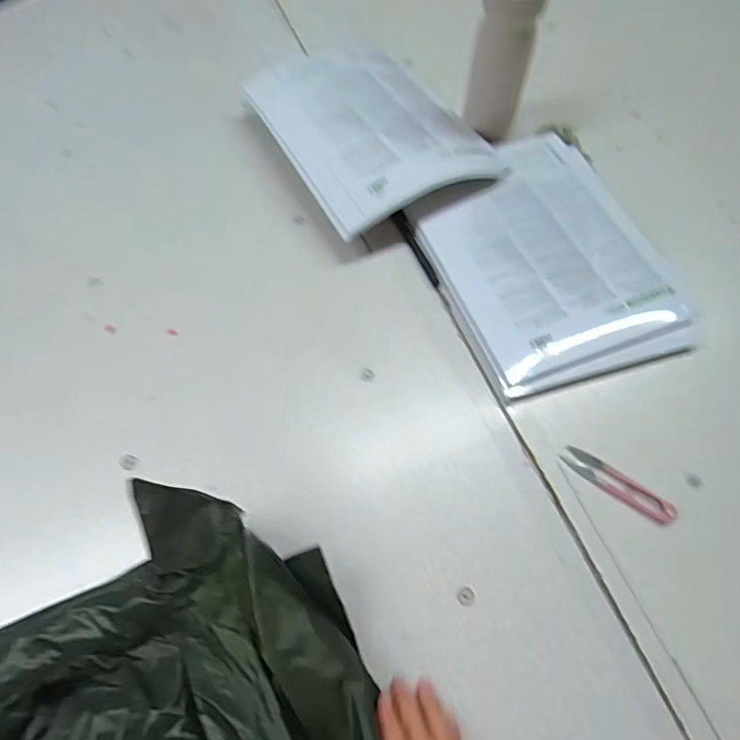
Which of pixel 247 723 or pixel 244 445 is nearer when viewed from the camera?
pixel 247 723

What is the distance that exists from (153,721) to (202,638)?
60 millimetres

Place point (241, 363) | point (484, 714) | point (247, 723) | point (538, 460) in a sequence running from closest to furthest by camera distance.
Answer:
point (247, 723) < point (484, 714) < point (538, 460) < point (241, 363)

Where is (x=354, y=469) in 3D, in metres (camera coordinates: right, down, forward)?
(-0.014, 0.092, 0.497)

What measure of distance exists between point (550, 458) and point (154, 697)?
375mm

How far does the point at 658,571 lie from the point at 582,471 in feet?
0.33

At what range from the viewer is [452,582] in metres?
0.45

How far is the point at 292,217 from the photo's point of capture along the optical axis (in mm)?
630

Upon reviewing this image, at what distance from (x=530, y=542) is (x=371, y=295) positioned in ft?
0.96

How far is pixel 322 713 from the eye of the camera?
1.225ft

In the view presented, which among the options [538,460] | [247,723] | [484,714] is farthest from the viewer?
[538,460]

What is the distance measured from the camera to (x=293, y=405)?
0.53 m

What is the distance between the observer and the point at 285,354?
0.56m

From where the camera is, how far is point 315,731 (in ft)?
1.21

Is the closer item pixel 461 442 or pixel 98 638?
pixel 98 638

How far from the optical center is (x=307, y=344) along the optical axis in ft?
1.84

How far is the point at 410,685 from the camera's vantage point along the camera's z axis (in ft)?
1.35

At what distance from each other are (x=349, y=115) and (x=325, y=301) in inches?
9.34

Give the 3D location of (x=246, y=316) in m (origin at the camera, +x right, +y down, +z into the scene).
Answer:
(-0.134, -0.058, 0.578)

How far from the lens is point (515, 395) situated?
0.52 meters

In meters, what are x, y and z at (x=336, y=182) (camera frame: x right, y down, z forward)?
(-0.038, -0.208, 0.596)

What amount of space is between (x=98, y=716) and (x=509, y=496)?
36.6 centimetres
